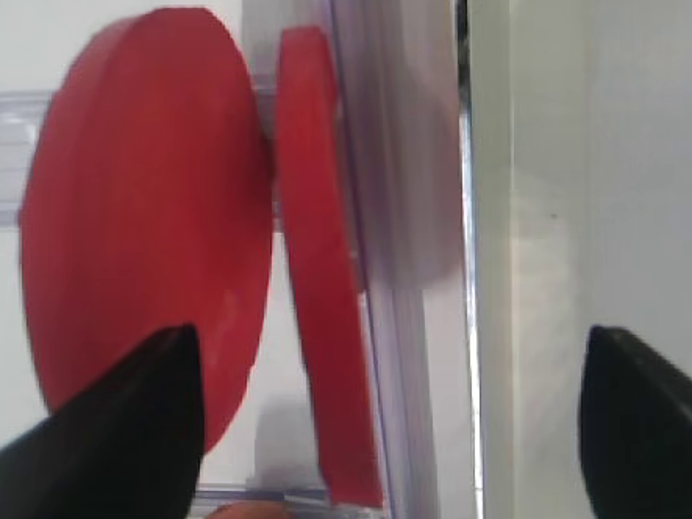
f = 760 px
(1) Which sits further from the lens, the surface at (238, 205) or the thin slice at (321, 307)?
Solution: The surface at (238, 205)
(2) How far is the wider slice at (141, 230) from where the picture was taken? A rough figure will do.
Solution: 11 centimeters
(3) depth from camera for the surface at (663, 17)
A rough figure will do.
Solution: 15 centimeters
(4) Is the surface at (478, 161) or the surface at (99, 480) the nearer one?
Solution: The surface at (99, 480)
